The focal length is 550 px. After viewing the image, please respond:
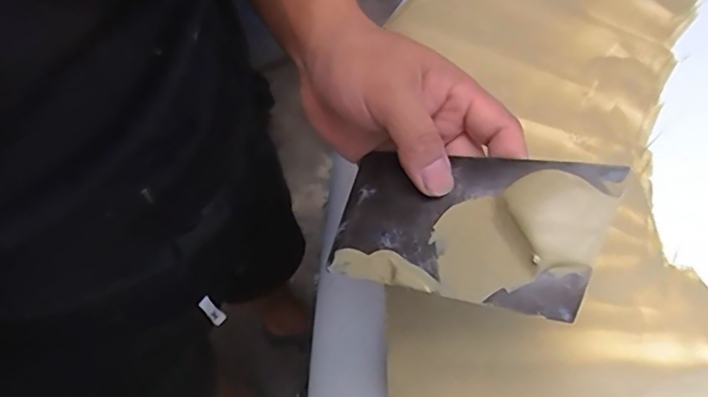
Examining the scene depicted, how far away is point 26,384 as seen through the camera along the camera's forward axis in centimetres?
46.2

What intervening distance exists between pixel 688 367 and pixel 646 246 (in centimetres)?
7.2

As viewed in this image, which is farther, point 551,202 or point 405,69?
point 405,69

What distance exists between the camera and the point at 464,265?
0.851ft

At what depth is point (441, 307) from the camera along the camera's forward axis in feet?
1.167

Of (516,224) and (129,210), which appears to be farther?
(129,210)

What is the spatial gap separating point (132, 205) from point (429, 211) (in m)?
0.153

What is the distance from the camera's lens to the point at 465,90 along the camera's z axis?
27.7 centimetres

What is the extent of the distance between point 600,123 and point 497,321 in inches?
6.04

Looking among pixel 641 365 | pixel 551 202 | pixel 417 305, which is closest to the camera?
pixel 551 202

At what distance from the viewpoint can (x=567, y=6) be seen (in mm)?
441

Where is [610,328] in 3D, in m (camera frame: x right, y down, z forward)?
(0.146, 0.074, 0.316)

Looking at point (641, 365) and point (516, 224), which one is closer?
point (516, 224)

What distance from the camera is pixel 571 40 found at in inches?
16.80

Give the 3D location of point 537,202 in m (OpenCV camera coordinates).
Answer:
(0.082, 0.002, 0.247)

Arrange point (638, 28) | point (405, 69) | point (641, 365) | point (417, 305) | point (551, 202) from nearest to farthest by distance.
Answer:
1. point (551, 202)
2. point (405, 69)
3. point (641, 365)
4. point (417, 305)
5. point (638, 28)

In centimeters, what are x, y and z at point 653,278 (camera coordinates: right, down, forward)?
(17.3, 4.6, 32.1)

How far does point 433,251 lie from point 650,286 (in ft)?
0.469

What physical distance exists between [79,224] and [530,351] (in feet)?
0.839

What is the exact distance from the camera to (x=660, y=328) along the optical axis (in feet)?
1.009

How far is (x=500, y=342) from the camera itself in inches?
13.09

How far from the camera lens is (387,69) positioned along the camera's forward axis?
264mm

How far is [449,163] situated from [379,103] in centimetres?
4.9
